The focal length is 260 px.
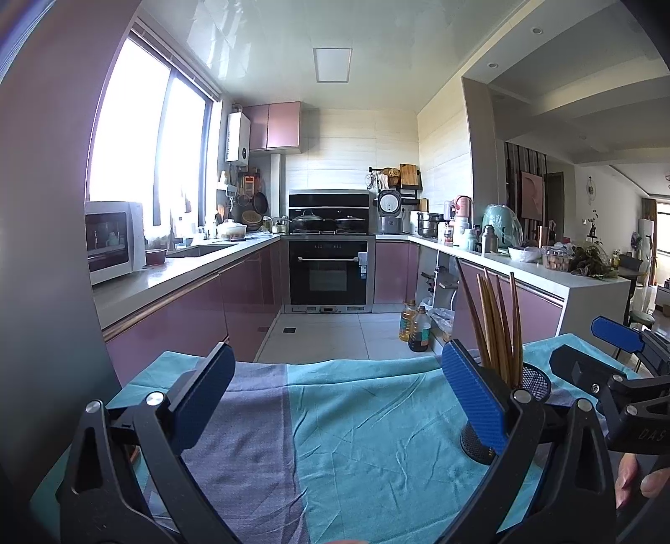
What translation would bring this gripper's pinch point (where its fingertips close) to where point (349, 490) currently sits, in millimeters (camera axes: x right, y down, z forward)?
(12, 181, 54)

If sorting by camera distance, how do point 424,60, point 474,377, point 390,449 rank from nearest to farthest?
point 474,377, point 390,449, point 424,60

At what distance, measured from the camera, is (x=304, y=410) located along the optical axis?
0.995ft

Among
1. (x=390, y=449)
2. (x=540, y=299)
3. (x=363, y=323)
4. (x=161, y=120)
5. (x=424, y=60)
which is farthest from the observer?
(x=363, y=323)

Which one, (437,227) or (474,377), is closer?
(474,377)

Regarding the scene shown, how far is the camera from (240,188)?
8.275 ft

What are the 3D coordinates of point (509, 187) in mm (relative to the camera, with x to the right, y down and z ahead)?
(2436, -1186, 2941)

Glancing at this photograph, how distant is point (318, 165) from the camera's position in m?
2.79

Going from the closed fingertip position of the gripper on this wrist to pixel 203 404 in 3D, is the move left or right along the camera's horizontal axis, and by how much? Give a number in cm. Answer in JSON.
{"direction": "left", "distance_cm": 5.0}

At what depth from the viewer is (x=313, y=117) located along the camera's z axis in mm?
2657

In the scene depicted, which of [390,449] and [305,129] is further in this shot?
[305,129]

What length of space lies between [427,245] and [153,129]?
2.16 meters

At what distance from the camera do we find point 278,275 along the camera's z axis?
2.41 meters

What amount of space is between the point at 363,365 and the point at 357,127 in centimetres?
295.4

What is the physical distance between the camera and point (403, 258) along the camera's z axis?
8.076 ft

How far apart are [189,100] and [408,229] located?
2518 mm

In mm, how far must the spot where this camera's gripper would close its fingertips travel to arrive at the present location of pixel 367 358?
1724

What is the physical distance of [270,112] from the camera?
2.38 m

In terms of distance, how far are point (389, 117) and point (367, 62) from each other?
45.74 inches

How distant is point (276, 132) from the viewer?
2.43m

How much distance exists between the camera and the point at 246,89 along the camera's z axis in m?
1.95

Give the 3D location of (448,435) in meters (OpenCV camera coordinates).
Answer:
(0.135, 0.202, 0.248)

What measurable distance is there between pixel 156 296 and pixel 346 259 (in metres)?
1.96

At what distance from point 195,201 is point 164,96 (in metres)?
1.02

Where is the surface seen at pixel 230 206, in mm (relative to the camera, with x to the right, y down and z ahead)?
(-1042, -626, 2315)

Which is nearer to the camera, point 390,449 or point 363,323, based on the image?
point 390,449

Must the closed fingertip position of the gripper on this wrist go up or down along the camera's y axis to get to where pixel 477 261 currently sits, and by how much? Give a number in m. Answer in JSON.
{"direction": "up", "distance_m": 0.082}
